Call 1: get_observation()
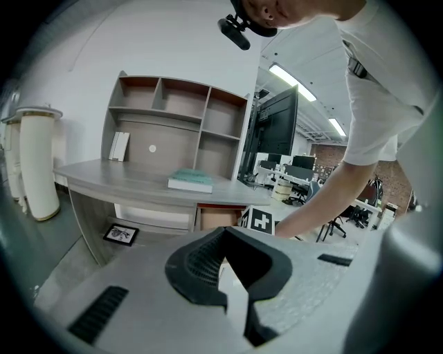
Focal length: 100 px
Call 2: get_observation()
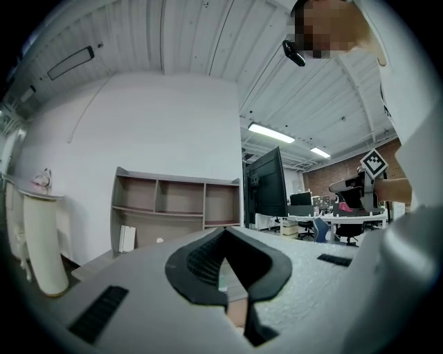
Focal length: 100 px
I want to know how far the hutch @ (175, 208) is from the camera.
It's about 71.6 cm away.
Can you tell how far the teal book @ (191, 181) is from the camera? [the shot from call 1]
Close to 37.1 cm.
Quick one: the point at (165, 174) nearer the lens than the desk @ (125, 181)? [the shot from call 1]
No.
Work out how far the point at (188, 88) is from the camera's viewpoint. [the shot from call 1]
It's 55.4 cm away.
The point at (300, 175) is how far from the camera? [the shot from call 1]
Roughly 211.6 cm.
